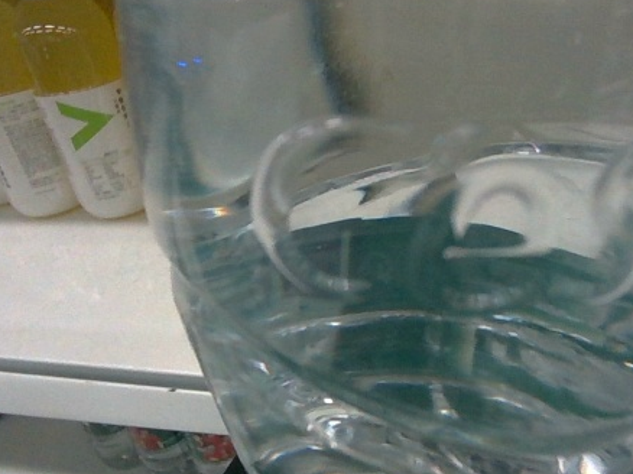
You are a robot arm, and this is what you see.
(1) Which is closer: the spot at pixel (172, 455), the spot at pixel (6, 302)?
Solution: Of the spot at pixel (172, 455) and the spot at pixel (6, 302), the one in front from the camera's view is the spot at pixel (6, 302).
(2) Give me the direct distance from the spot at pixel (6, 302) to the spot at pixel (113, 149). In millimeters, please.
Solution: Measured in 3D, the distance from the spot at pixel (6, 302) to the spot at pixel (113, 149) is 125 millimetres.
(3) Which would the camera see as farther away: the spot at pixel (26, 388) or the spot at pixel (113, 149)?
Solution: Of the pair the spot at pixel (26, 388) and the spot at pixel (113, 149), the one farther out is the spot at pixel (113, 149).
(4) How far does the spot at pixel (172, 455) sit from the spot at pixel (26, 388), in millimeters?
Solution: A string stretched from the spot at pixel (26, 388) to the spot at pixel (172, 455) would measure 261 millimetres.
